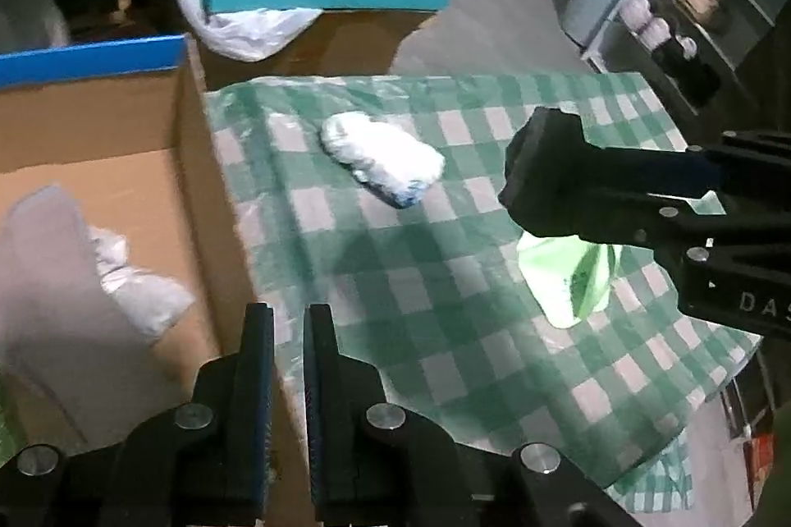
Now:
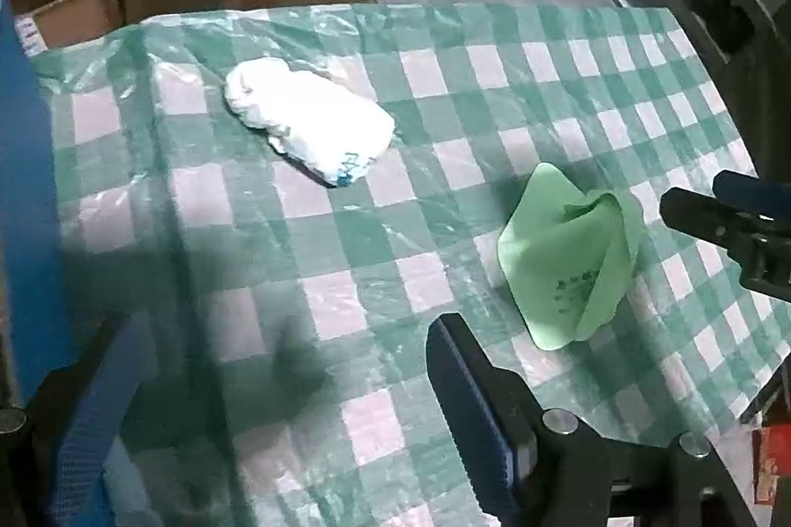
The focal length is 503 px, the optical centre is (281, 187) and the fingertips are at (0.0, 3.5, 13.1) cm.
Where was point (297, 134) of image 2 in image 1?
[380, 166]
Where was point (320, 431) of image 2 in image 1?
[407, 379]
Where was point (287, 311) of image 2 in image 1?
[378, 292]
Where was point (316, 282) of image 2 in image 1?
[395, 273]
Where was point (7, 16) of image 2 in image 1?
[189, 65]
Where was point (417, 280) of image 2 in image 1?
[462, 275]
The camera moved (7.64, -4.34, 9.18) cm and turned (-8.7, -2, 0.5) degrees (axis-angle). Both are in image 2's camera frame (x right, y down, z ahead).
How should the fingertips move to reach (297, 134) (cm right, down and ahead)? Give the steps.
Same point in image 1: (380, 166)
Lens distortion: small
Corrected for the turn = (380, 166) rotated by (8.7, 2, -0.5) degrees = (400, 87)
Disparity in x = 400 - 297 = 103 px
Pixels from centre = 400 - 281 = 119 px
Depth = (focal length × move right - pixels from centre × move ahead) / disparity = (503 × 7.64 - 119 × 9.18) / 103 = (3842.92 - 1092.42) / 103 = 2750.5 / 103 = 26.7 cm
Right of the camera = (x - centre x) × depth / focal length = (297 - 281) × 26.7 / 503 = 0.8 cm
Down from the camera = (y - centre y) × depth / focal length = (134 - 187) × 26.7 / 503 = -2.8 cm
Offset = (right, down, depth) - fingertips = (0.8, -2.8, 26.7) - (0.0, 3.5, 13.1) = (0.8, -6.3, 13.6) cm
Would the fingertips close on that exact spot? no
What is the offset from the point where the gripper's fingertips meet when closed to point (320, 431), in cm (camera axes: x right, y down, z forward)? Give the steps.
Same point in image 1: (407, 379)
Lens distortion: large, but it has little effect on this depth
Corrected for the turn = (407, 379) rotated by (8.7, 2, -0.5) degrees = (421, 296)
Disparity in y = 296 - 431 = -135 px
Pixels from centre = 296 - 187 = 109 px
Depth = (focal length × move down - pixels from centre × move ahead) / disparity = (503 × (-4.34) - 109 × 9.18) / (-135) = (-2183.02 - 1000.62) / (-135) = -3183.64 / (-135) = 23.6 cm
Right of the camera ≈ 2.0 cm
Down from the camera ≈ 12.5 cm
Offset = (right, down, depth) - fingertips = (2.0, 12.5, 23.6) - (0.0, 3.5, 13.1) = (2.0, 9.0, 10.5) cm
Would the fingertips close on that exact spot? no
